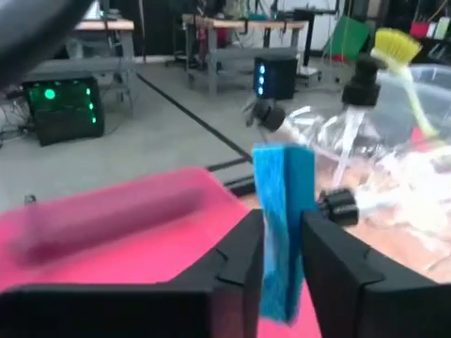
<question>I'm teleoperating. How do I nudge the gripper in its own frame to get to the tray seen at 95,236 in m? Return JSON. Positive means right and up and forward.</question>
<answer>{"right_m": -0.171, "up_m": -0.108, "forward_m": 0.165}</answer>
